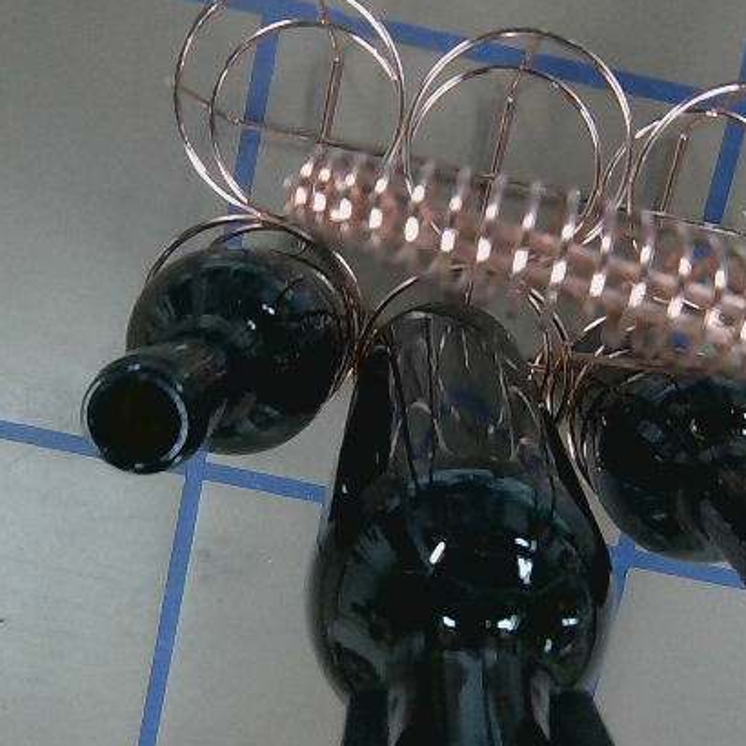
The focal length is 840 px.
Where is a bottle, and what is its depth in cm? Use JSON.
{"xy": [239, 339], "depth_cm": 24.1}
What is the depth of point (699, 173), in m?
0.42
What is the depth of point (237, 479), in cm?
45.4
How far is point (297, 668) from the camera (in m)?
0.47
